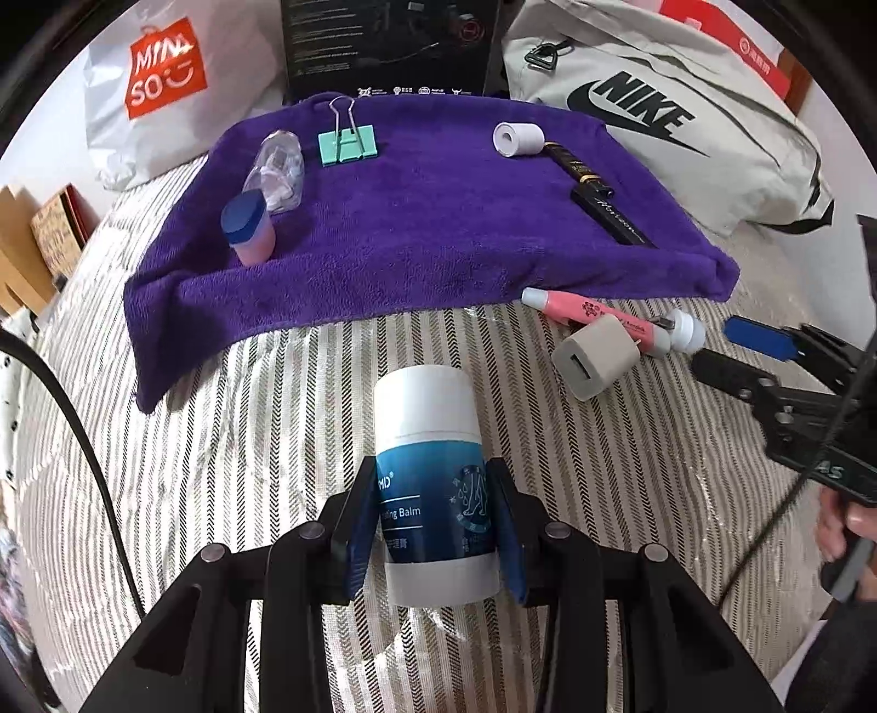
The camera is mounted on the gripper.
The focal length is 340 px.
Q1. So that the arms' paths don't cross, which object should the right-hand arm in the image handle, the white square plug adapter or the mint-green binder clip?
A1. the white square plug adapter

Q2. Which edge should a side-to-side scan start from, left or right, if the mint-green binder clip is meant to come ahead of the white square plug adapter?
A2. left

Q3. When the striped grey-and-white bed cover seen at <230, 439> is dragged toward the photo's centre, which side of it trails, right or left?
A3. left

